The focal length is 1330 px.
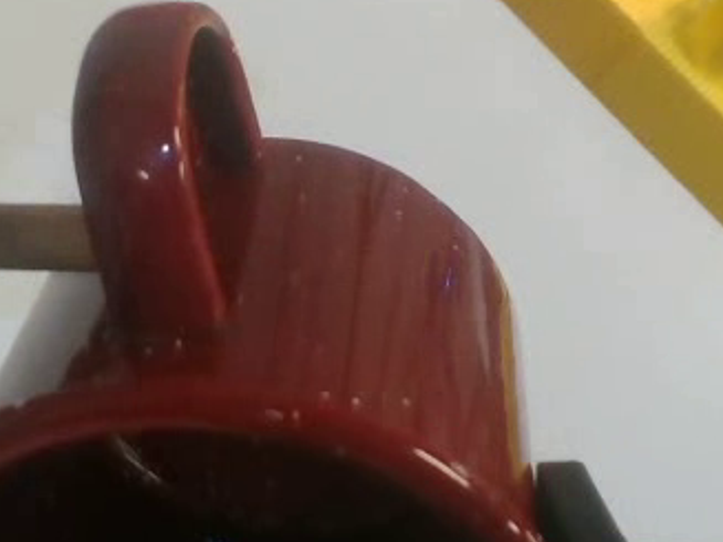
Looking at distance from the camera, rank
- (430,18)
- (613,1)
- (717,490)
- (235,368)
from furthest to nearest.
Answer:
(613,1) > (430,18) > (717,490) > (235,368)

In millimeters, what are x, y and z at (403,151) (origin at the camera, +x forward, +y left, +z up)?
(524, -16, 47)

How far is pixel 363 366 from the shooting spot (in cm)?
14.5

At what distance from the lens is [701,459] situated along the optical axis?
508 millimetres

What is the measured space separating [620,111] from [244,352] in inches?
32.63

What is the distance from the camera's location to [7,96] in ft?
1.404

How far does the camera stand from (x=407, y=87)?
0.551 m

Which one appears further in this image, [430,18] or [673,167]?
[673,167]

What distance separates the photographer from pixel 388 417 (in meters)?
0.139

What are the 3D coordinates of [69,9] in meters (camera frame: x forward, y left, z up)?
(0.469, 0.102, 0.092)

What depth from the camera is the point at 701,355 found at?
21.56 inches

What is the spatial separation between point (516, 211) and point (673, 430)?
10.5cm

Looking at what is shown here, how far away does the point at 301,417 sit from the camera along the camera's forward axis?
135 mm

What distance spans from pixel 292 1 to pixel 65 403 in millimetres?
428

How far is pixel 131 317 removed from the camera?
0.467 ft

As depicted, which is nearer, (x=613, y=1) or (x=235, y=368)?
(x=235, y=368)

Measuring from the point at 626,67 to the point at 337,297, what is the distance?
31.73 inches

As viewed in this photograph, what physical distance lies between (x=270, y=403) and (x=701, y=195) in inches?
32.88

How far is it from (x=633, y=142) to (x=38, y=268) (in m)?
0.463

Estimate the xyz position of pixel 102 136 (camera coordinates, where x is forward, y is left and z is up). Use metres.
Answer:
(0.138, 0.027, 0.014)

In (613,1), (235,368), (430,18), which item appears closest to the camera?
(235,368)

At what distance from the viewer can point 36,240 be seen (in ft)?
0.623

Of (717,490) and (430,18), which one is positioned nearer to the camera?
(717,490)
